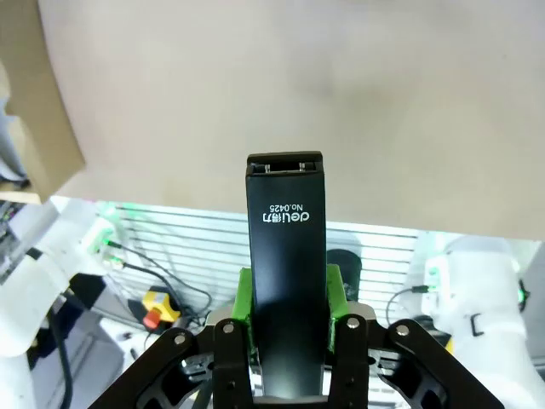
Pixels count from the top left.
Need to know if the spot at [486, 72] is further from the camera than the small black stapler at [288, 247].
yes

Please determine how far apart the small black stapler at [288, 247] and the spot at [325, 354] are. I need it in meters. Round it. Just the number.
0.05

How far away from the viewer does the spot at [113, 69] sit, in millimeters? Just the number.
255

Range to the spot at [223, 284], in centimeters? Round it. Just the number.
68

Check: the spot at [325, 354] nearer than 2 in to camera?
no

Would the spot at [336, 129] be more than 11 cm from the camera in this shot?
yes

